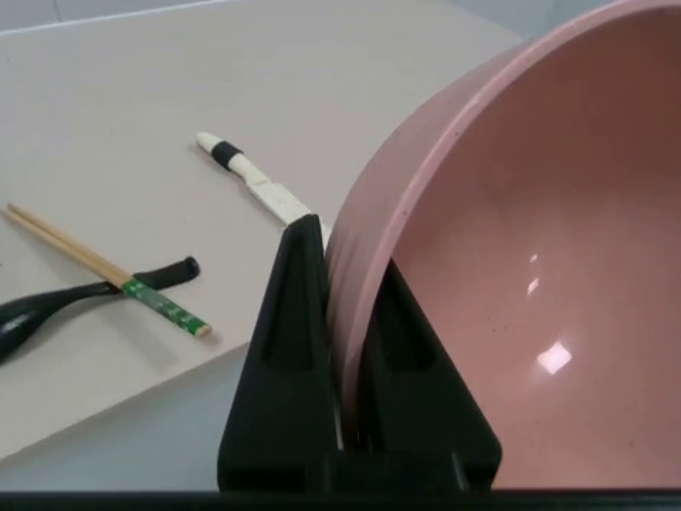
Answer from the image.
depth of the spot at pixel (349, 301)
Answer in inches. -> 3.2 in
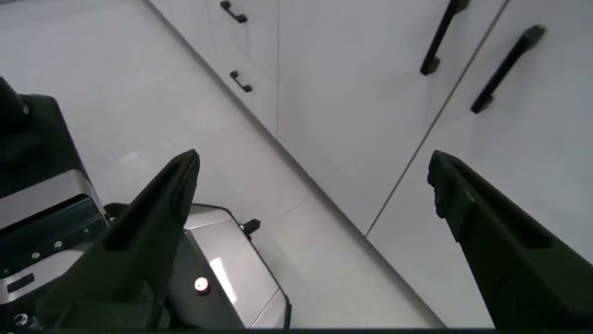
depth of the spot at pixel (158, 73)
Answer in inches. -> 48.0 in
